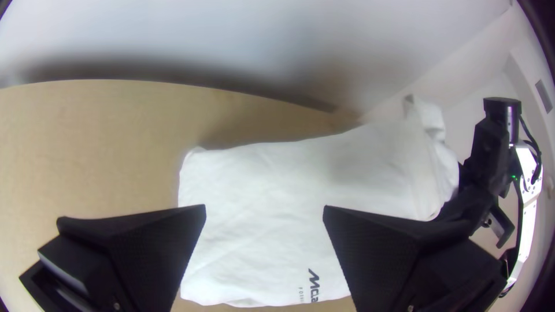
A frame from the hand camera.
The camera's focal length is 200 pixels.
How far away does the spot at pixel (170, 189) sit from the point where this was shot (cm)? That's 24.1 cm.
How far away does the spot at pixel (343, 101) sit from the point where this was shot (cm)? That's 82.3 cm.
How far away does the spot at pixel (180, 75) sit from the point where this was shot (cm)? That's 48.7 cm.
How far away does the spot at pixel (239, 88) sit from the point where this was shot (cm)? That's 61.0 cm.
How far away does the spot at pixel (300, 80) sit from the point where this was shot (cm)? That's 63.2 cm.
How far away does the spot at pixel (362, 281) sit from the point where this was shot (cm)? That's 6.0 cm.
